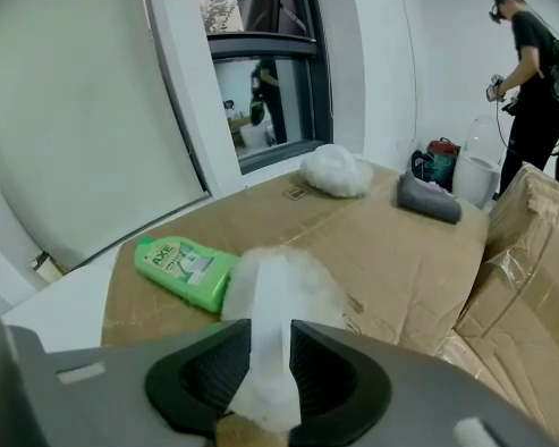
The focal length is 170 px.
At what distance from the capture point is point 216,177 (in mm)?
541

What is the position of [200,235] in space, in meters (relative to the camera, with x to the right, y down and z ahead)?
(-0.162, 0.022, 0.328)

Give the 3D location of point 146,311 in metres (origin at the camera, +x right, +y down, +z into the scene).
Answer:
(-0.193, 0.124, 0.189)

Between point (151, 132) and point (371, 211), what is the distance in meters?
0.721

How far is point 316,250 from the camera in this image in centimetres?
25.6

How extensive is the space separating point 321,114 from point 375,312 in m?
1.189

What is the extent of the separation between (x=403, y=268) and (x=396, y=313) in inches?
2.81

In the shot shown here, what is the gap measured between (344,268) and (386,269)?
59 millimetres

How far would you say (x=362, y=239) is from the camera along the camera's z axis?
0.258m

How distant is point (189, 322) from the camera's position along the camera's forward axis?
0.584 feet

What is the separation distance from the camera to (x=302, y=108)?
43.32 inches

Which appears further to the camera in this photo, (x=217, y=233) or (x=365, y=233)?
(x=217, y=233)

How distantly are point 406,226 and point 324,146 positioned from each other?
0.843 feet

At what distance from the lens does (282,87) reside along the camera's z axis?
3.672ft

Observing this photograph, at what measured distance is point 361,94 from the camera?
30.49 inches

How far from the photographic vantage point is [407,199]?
297 mm

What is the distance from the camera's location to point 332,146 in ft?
1.243

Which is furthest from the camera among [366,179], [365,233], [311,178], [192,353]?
[311,178]

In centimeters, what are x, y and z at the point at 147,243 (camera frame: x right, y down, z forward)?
(-24.9, 3.3, 27.3)

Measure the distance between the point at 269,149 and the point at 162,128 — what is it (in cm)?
68.9

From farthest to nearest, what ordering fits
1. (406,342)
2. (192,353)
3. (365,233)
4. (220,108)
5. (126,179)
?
(126,179) → (220,108) → (365,233) → (406,342) → (192,353)

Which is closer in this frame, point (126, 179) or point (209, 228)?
point (209, 228)

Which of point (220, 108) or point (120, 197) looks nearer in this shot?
point (220, 108)
